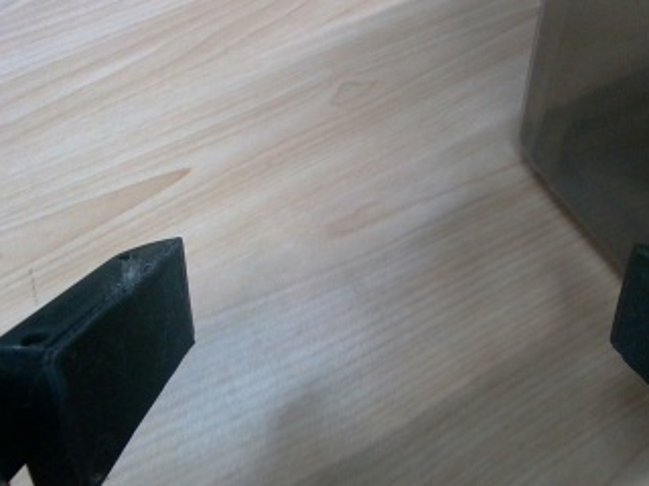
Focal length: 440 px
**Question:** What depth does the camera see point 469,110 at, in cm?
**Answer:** 17.2 cm or so.

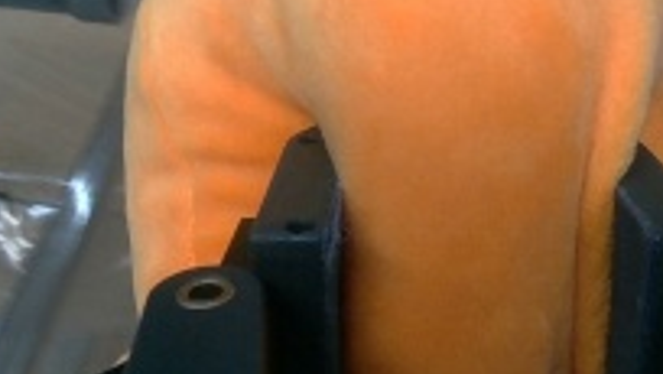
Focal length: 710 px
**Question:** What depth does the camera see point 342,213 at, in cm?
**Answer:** 8.4 cm or so.

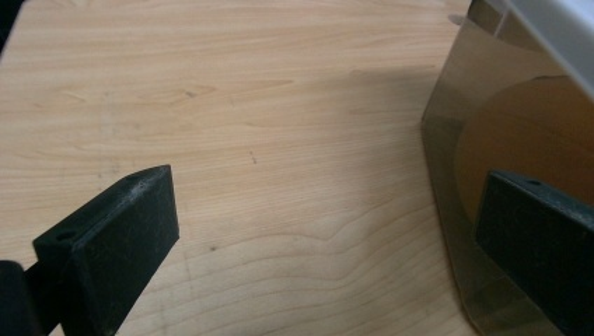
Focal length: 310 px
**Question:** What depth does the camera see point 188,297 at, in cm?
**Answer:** 15.3 cm or so.

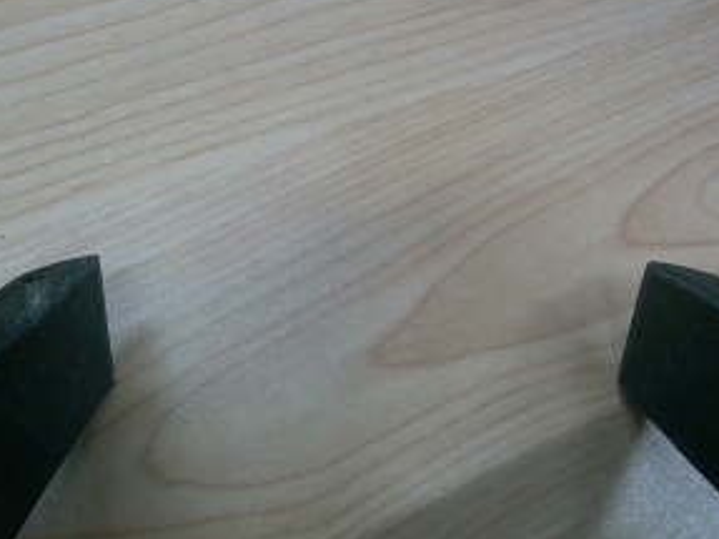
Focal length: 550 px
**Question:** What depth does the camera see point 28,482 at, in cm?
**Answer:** 6.4 cm or so.

